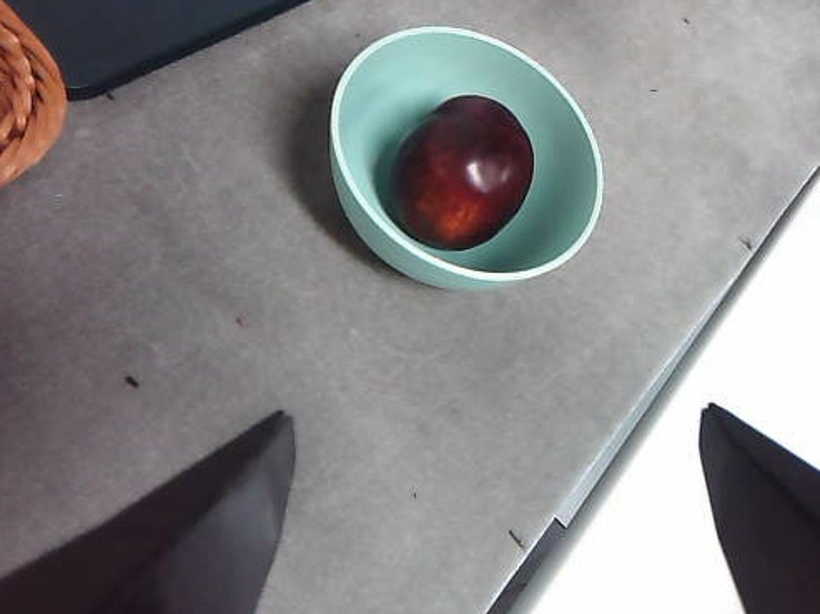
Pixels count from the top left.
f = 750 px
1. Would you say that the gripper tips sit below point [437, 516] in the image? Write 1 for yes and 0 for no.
0
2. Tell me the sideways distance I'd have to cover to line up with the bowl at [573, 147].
0.032 meters to the right
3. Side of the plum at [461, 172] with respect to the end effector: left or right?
left
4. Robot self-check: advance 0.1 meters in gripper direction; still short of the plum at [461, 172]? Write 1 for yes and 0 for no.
1
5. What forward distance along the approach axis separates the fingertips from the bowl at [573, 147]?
about 0.235 meters
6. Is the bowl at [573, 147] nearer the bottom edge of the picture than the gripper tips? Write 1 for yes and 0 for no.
0
